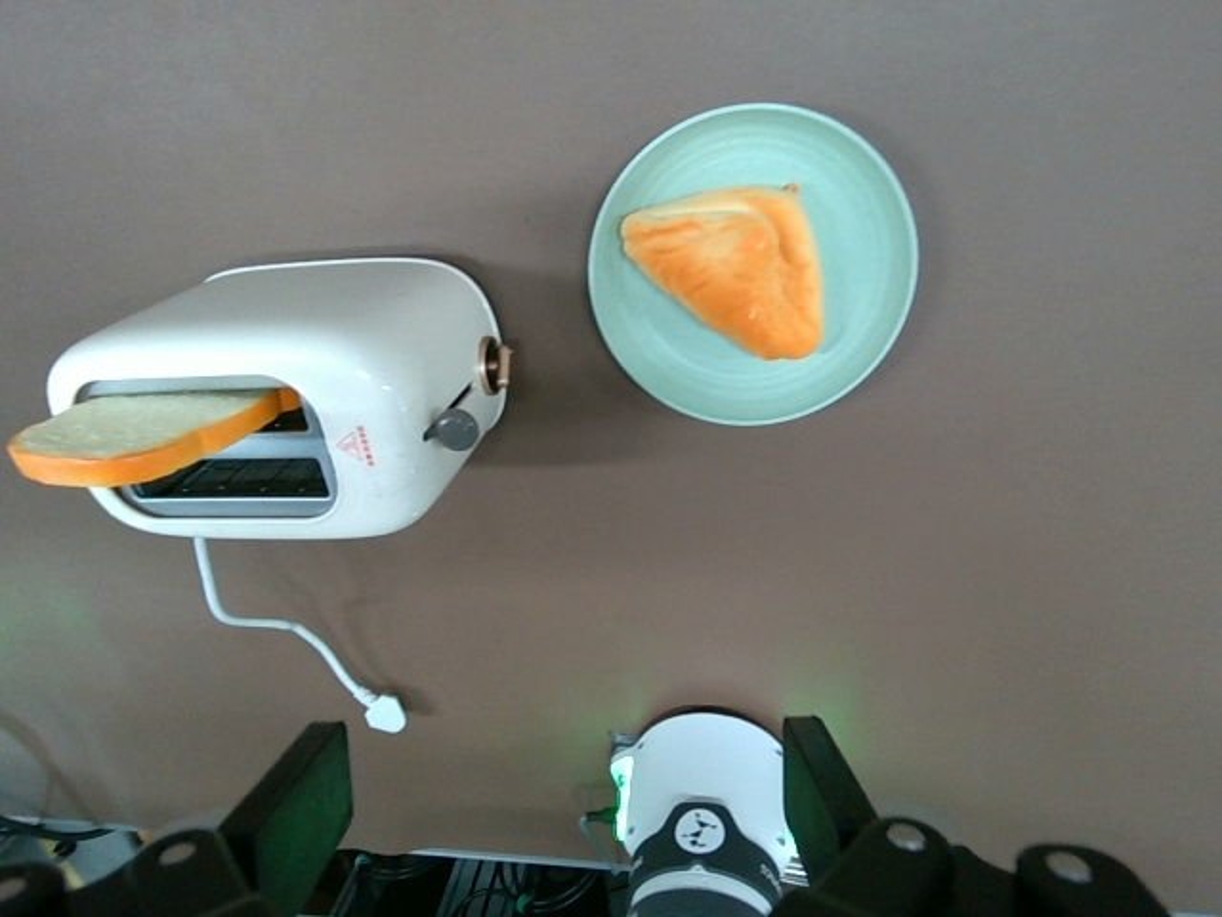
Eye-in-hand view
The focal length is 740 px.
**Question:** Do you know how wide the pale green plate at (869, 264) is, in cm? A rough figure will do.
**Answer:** Close to 20 cm.

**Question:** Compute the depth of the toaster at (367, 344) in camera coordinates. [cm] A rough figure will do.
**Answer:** I'd say 38 cm.

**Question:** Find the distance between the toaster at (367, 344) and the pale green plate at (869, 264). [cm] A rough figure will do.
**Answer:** Roughly 30 cm in a straight line.

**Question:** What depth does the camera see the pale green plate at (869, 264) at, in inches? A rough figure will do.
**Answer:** Looks like 18 in.

